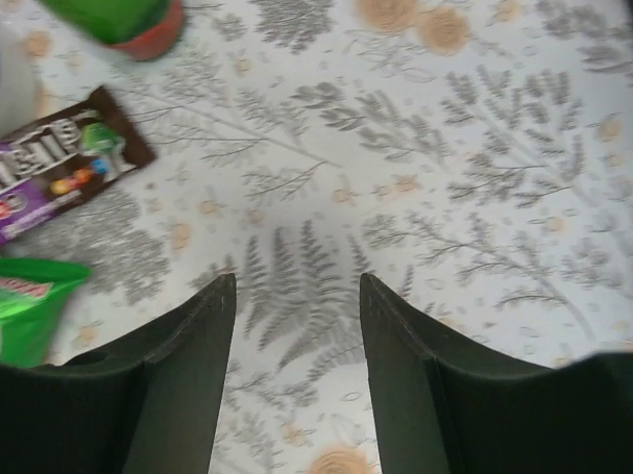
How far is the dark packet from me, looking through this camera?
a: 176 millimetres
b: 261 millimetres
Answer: b
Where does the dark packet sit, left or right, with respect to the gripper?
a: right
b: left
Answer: b
